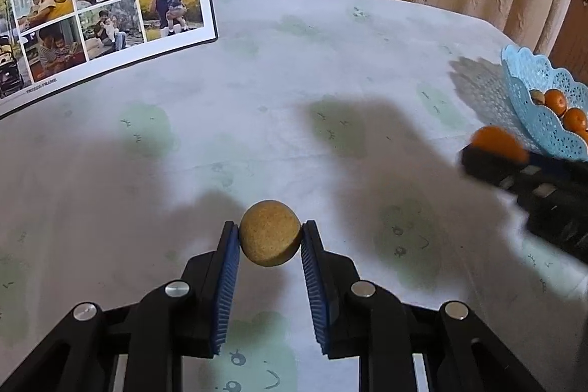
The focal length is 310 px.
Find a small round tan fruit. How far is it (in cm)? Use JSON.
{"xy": [270, 232], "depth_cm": 11.1}
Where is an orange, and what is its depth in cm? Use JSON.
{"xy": [498, 141], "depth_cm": 13.9}
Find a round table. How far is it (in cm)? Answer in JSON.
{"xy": [323, 60], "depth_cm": 31.3}
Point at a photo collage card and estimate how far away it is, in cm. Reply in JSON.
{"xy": [81, 19], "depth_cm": 24.8}
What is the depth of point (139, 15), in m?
0.280
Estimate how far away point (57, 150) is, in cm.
20.9
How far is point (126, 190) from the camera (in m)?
0.188
